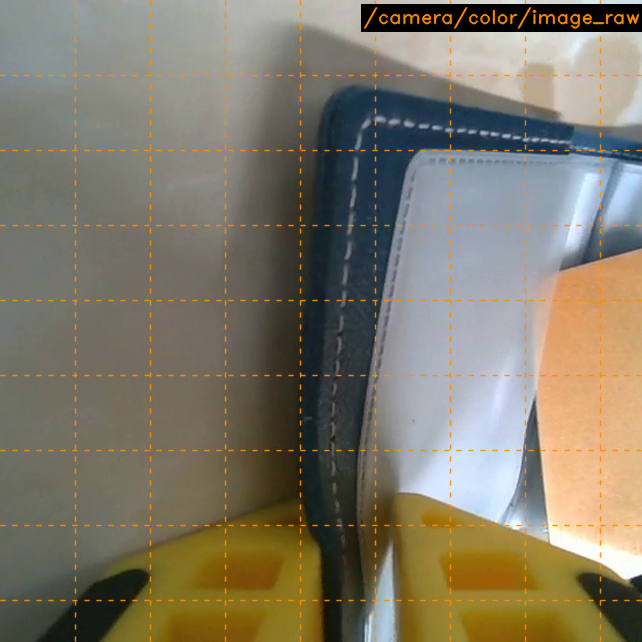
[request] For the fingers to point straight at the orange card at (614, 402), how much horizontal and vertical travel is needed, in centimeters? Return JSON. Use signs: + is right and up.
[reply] {"right_cm": 6, "up_cm": 0}
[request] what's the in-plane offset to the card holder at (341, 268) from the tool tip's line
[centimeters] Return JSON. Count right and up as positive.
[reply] {"right_cm": 0, "up_cm": 5}
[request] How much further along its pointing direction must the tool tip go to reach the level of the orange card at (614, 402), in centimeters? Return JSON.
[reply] {"result_cm": 3}
